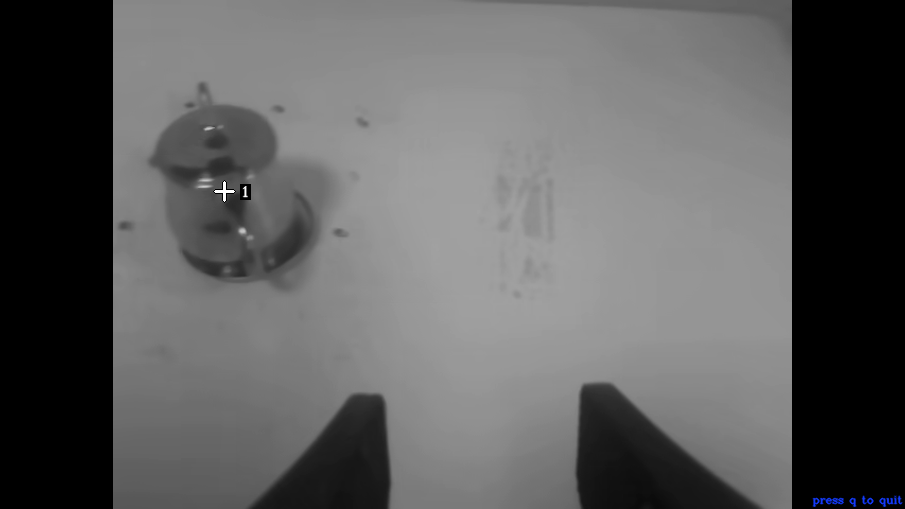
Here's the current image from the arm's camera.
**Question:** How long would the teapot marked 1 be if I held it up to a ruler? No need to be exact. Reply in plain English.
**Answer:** It comes to about 12 cm.

